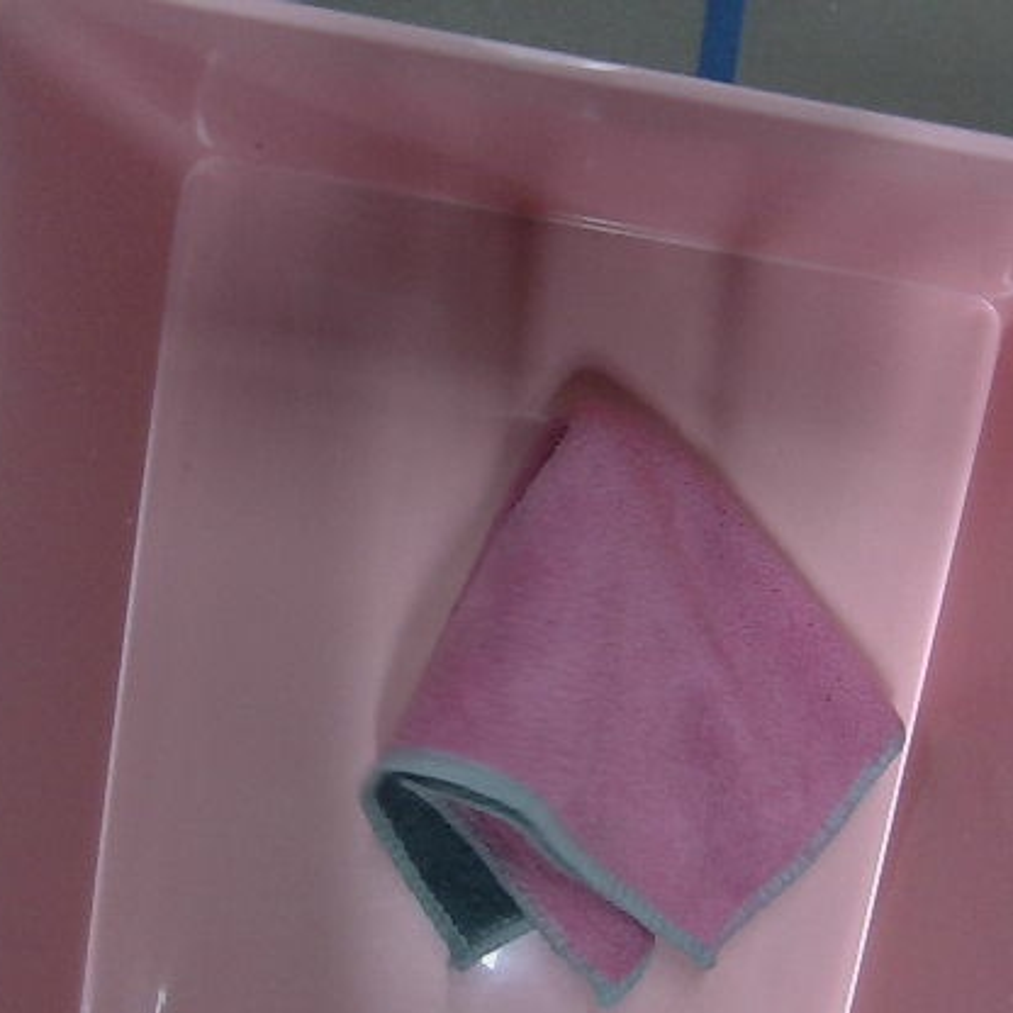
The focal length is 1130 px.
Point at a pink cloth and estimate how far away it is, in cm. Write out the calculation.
Position in the image: (648, 724)
Endpoints: (480, 855), (776, 545)
Apparent span = sqrt((776 - 480)^2 + (855 - 545)^2) = 429 px
Real span ≈ 11.6 cm
Depth = focal length * real span / apparent span = 1130 * 11.6 / 429 = 30.6 cm
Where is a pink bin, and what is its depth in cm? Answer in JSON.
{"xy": [273, 269], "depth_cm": 29.5}
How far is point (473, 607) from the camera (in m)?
0.275
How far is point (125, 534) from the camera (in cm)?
29.8
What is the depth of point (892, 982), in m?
0.316
